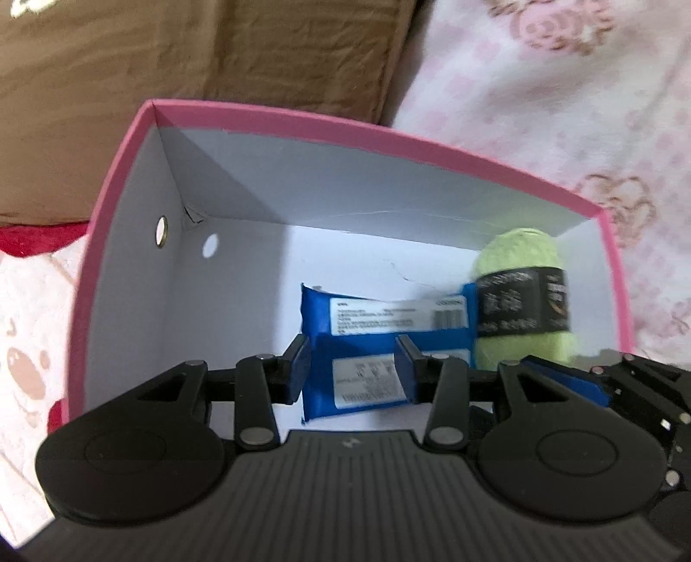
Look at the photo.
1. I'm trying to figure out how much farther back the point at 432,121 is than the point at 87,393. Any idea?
approximately 0.097 meters
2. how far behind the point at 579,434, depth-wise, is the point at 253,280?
approximately 0.150 meters
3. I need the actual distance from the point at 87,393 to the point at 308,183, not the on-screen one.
approximately 0.142 meters
